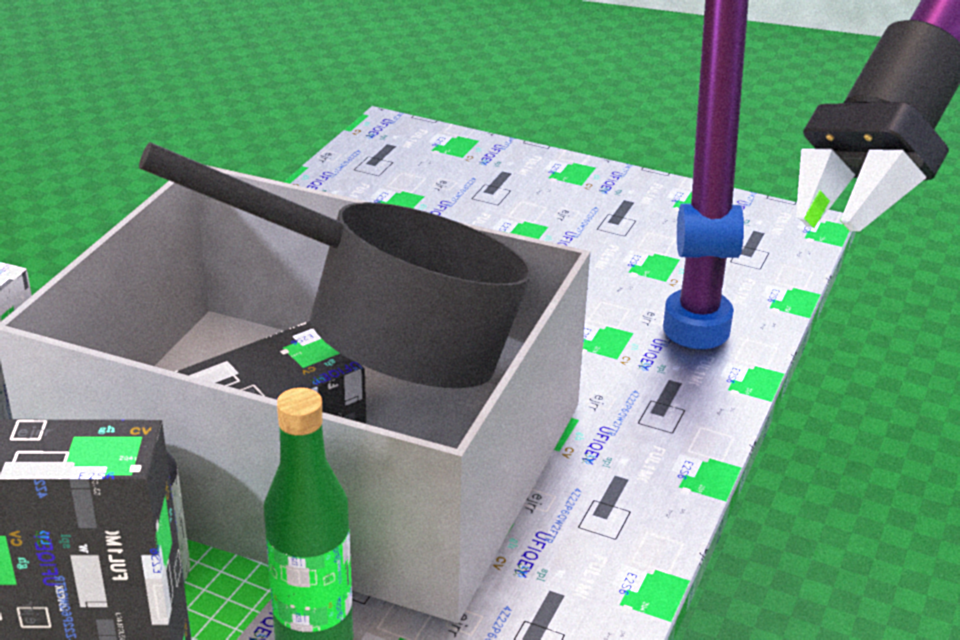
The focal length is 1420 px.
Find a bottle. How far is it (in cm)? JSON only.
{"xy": [307, 530], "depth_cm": 98.8}
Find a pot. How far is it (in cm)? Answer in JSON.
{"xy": [386, 290], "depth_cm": 112.2}
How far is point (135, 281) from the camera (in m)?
1.298
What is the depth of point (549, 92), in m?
3.503
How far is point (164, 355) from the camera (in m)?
1.380
